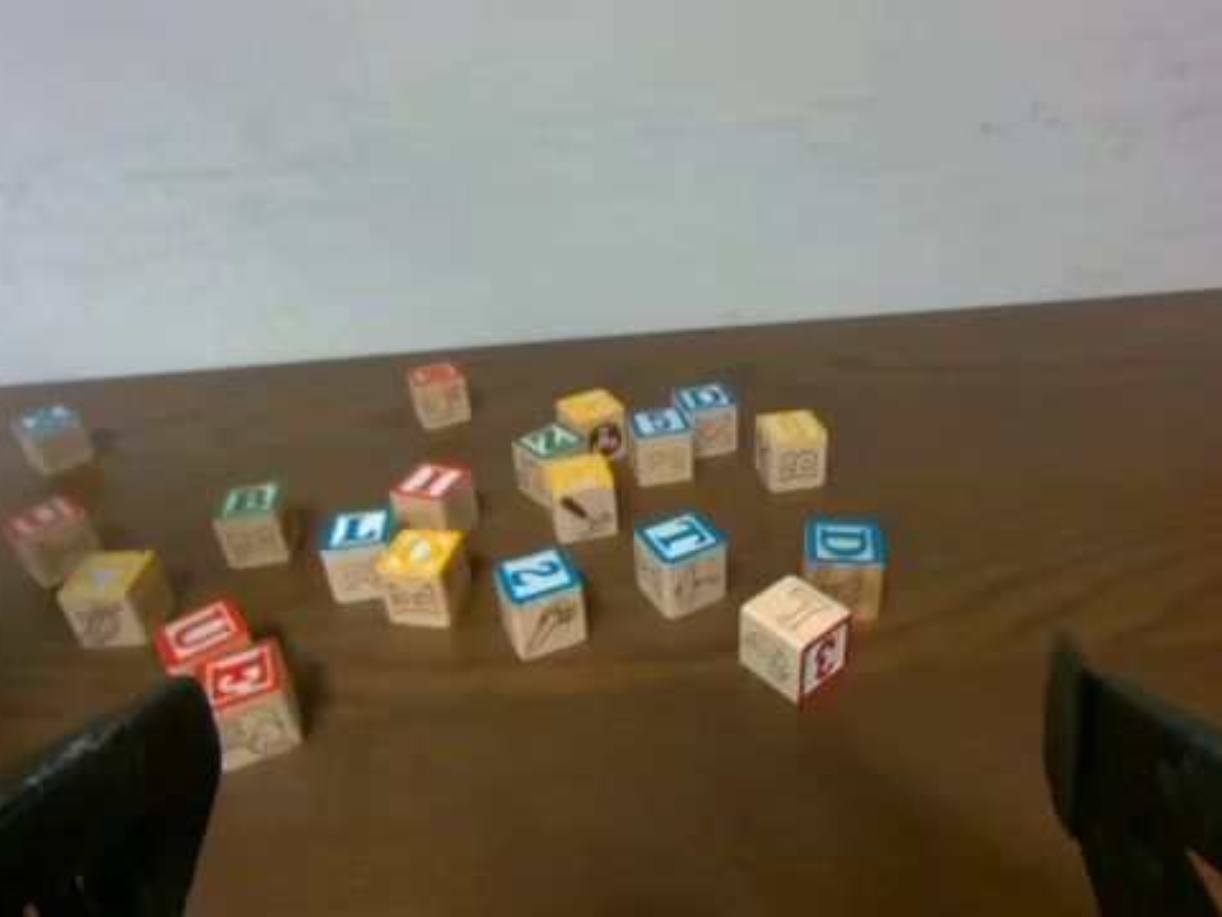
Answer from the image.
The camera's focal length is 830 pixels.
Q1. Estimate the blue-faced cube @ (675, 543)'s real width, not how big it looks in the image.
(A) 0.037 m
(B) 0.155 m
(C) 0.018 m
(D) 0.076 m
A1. (A) 0.037 m

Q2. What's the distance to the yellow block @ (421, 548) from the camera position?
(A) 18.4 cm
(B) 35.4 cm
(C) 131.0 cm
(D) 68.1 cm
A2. (B) 35.4 cm

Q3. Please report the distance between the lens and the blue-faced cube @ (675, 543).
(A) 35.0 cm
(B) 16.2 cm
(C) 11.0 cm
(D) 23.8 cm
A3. (A) 35.0 cm

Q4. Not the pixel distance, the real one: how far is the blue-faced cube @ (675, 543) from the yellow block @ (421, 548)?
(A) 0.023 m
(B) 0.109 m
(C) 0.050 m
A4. (B) 0.109 m

